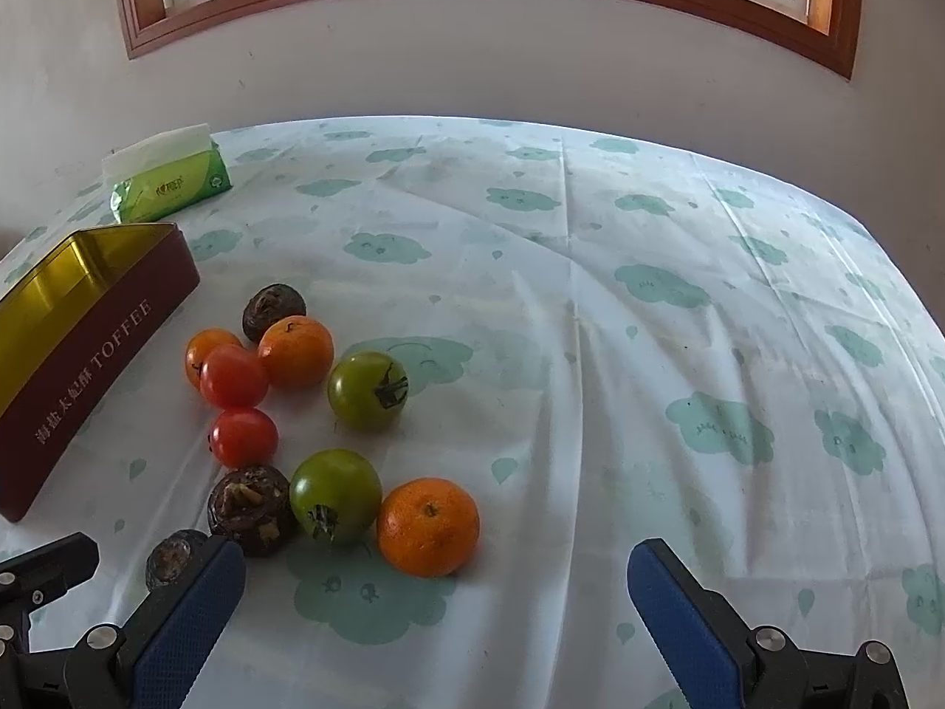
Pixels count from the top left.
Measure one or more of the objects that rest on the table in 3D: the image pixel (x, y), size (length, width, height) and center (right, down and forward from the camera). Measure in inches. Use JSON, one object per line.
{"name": "green tomato", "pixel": [336, 495], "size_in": [1.3, 1.1, 1.3], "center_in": [-2.0, 2.3, 6.4]}
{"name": "red tomato", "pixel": [238, 438], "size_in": [1.1, 1.0, 1.1], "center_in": [-4.0, 1.6, 7.3]}
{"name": "red tomato", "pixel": [232, 376], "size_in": [1.0, 1.0, 1.6], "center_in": [-4.4, 0.7, 7.8]}
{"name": "green tomato", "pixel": [367, 391], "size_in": [1.3, 1.1, 1.3], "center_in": [-1.8, 0.8, 8.0]}

